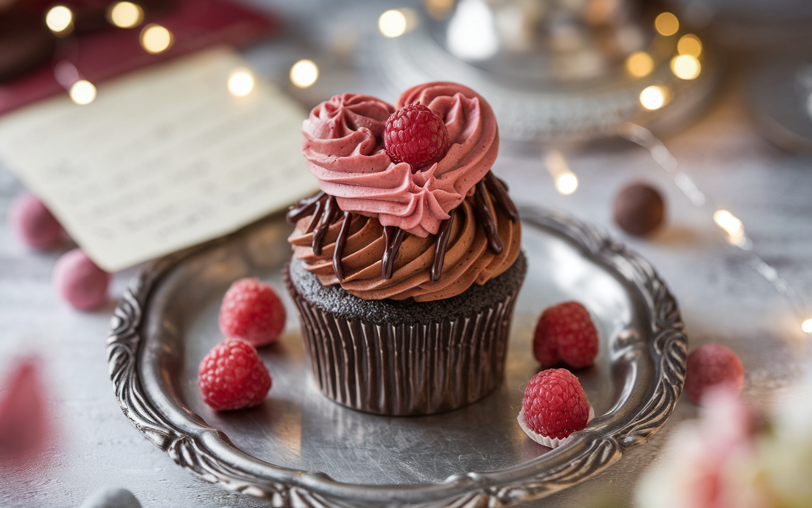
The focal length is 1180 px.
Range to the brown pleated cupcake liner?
36.7 cm.
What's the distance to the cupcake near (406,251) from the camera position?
35.2 cm.
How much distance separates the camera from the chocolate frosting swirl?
35.3 cm.
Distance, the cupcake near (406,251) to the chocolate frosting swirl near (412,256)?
0.2 cm.
